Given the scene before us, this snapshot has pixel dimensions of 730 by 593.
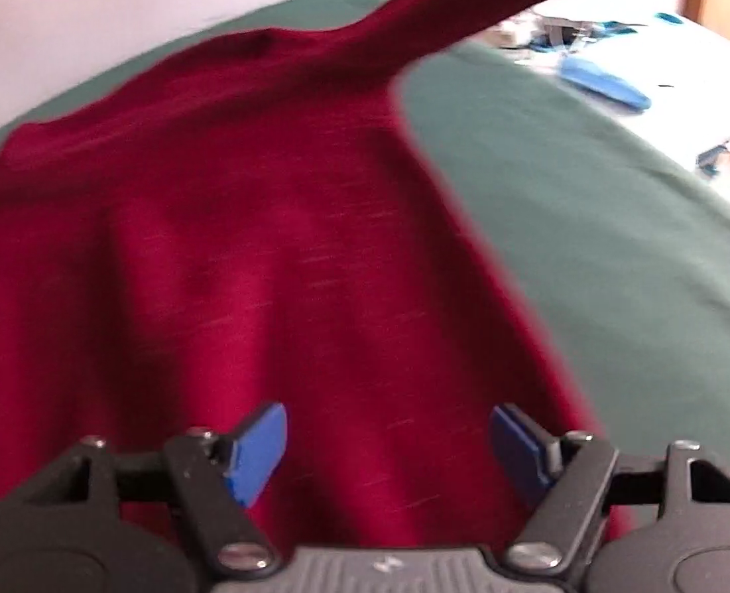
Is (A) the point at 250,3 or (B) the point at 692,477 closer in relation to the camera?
(B) the point at 692,477

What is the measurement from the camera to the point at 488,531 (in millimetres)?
161

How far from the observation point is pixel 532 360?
203 millimetres

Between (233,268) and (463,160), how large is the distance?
161 mm

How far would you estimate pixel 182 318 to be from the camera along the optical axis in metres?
0.230

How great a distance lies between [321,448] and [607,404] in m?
0.125

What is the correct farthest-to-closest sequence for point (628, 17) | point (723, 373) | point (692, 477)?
1. point (628, 17)
2. point (723, 373)
3. point (692, 477)

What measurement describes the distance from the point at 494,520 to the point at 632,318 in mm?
128

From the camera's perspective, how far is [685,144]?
46.1 cm

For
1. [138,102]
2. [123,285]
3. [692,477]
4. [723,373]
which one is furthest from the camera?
[138,102]

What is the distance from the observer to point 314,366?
21.3cm

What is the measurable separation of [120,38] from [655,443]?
629 mm

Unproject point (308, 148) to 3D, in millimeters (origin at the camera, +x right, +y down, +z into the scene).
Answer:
(-38, -99, 322)

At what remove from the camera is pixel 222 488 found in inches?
3.06

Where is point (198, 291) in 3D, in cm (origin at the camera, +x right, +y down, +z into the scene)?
(-8.4, -0.2, 24.1)

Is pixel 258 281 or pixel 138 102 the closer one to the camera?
pixel 258 281

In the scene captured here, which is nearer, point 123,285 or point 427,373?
point 427,373

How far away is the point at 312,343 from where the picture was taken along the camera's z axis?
0.221m

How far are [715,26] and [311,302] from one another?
1302 mm

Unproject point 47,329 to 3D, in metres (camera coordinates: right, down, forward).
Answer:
(-0.181, 0.020, 0.240)

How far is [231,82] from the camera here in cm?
38.1

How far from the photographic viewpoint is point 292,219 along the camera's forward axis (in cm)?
27.5

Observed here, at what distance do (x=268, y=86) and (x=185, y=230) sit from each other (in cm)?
15.4
